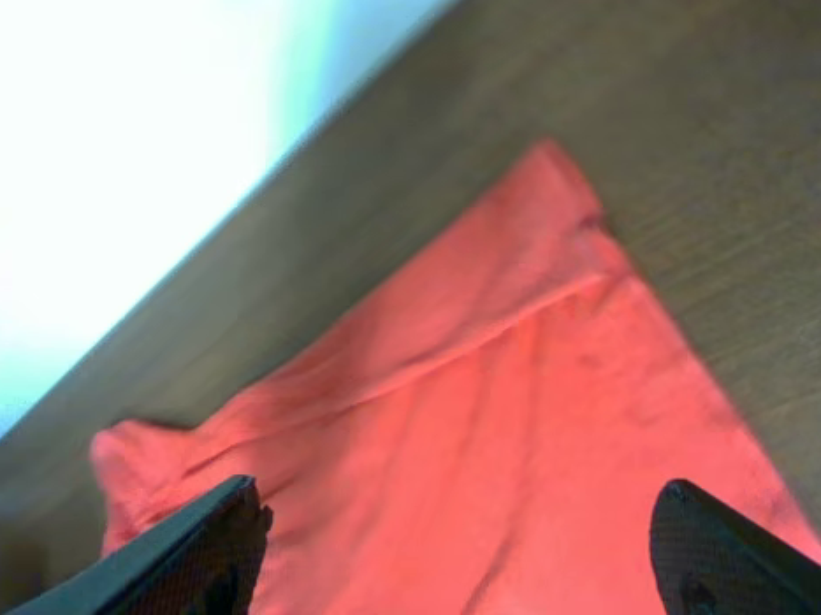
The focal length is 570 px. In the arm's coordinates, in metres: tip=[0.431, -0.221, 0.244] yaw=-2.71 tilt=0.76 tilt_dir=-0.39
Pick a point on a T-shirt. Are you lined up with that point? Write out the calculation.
T-shirt: pixel (464, 441)
Spot straight below the gripper: (717, 402)
Error right in the picture ≈ -0.164 m
Error up in the picture ≈ -0.035 m
Picture right, in the arm's axes = (cos(yaw), sin(yaw)) = (cos(-2.71), sin(-2.71)) = (-0.908, -0.418)
Picture up, in the arm's axes = (-sin(yaw), cos(yaw)) = (0.418, -0.908)
Move = error right × picture right + error up × picture up = -0.164 × (-0.908, -0.418) + (-0.035) × (0.418, -0.908) = (0.134, 0.100) m
New position = tip + move = (0.431, -0.221) + (0.134, 0.100) = (0.565, -0.121) m
Length of the move = √(0.134² + 0.100²) = 0.167 m
Lined up (within 0.02 m)? 0.167 ≥ 0.02, so no
